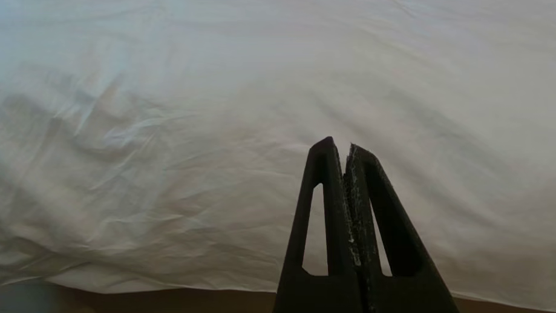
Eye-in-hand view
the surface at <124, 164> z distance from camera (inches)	15.9
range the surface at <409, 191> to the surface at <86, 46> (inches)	14.4
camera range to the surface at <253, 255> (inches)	16.5
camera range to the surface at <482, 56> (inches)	16.1
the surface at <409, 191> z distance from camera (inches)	14.6
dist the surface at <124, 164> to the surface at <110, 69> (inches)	3.8
